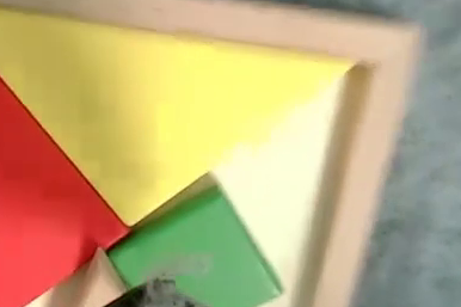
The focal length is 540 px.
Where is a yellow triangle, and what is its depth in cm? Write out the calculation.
Position in the image: (145, 108)
Edges: (120, 216), (148, 32)
Span in the image = sqrt((148 - 120)^2 + (216 - 32)^2) = 186 px
Physical span ≈ 4.7 cm
Distance from the camera = focal length * physical span / span in the image = 540 * 4.7 / 186 = 13.6 cm
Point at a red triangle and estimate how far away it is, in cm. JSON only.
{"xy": [25, 219], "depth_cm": 14.4}
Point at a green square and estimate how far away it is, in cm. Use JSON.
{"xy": [203, 235], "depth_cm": 14.5}
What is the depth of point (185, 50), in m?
0.13
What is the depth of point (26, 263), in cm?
14.8
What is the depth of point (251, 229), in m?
0.15
